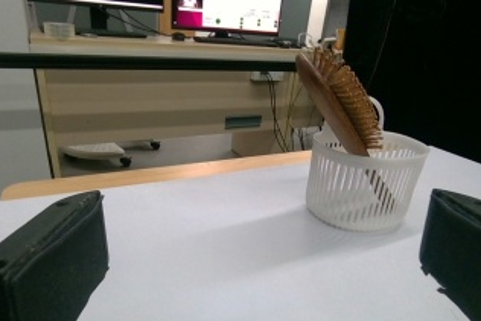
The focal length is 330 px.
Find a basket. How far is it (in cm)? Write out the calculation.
Location: (359, 186)
Endpoints: (309, 172), (413, 187)
Size in the image = sqrt((413 - 309)^2 + (187 - 172)^2) = 105 px
Real size ≈ 11.5 cm
Distance = focal length * real size / size in the image = 330 * 11.5 / 105 = 36.1 cm
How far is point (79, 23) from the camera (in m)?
1.820
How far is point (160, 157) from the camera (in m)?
2.123
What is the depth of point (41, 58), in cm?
93.6
